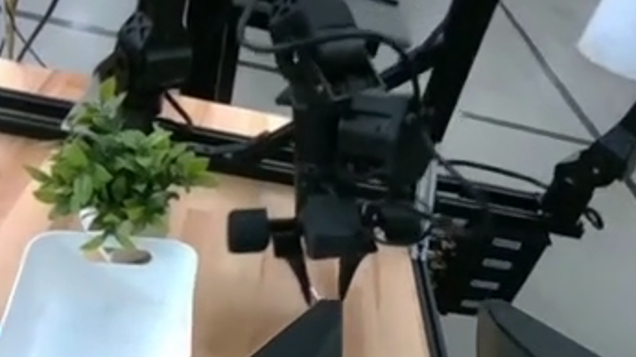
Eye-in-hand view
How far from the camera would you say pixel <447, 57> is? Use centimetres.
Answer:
about 70.3 centimeters
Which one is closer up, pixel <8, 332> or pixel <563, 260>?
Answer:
pixel <8, 332>
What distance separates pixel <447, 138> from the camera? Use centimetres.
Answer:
about 288.8 centimeters
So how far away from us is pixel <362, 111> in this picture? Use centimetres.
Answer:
about 52.3 centimeters
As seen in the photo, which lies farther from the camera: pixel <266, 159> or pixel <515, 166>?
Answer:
pixel <515, 166>
